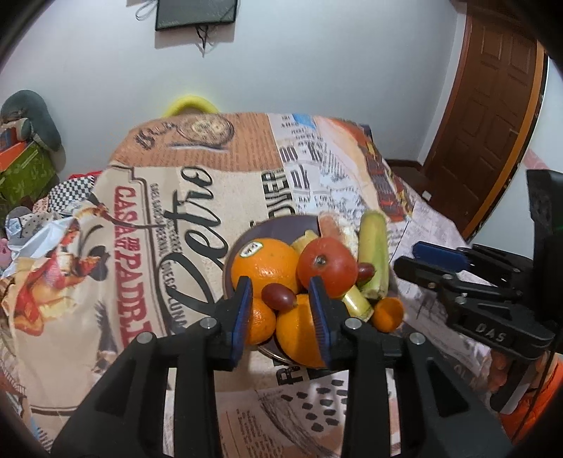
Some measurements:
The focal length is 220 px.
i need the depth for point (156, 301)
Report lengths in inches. Approximately 7.3 in.
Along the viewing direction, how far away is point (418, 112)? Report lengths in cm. Estimated at 144.8 cm.
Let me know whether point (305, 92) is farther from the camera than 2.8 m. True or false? False.
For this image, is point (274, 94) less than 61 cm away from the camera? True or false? False.
